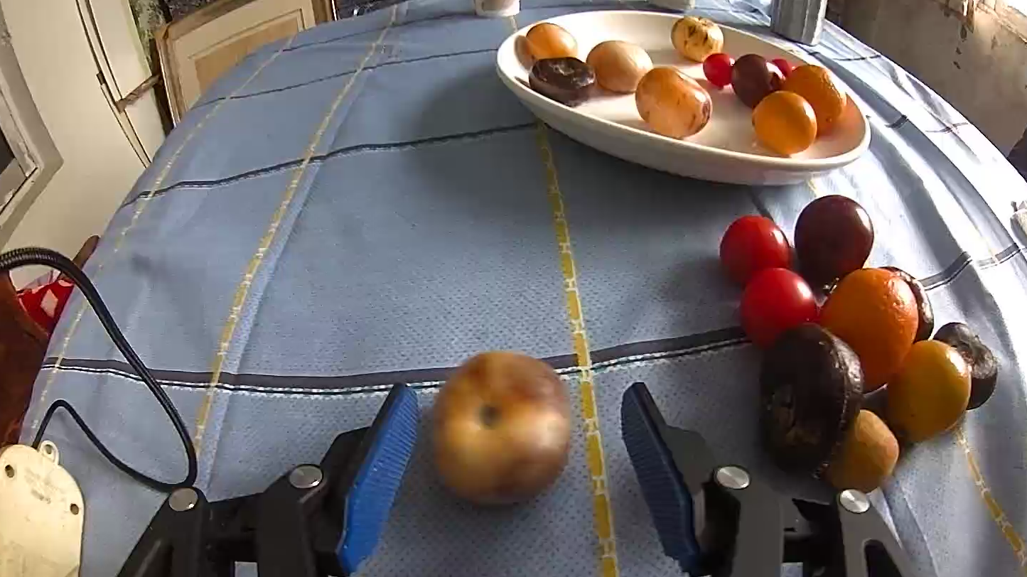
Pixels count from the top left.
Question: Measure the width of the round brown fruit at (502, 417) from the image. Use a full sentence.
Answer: From the image, the width of the round brown fruit at (502, 417) is estimated at 1.5 in.

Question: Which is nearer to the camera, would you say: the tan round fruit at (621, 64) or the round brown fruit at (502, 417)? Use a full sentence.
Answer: Of the tan round fruit at (621, 64) and the round brown fruit at (502, 417), the one in front from the camera's view is the round brown fruit.

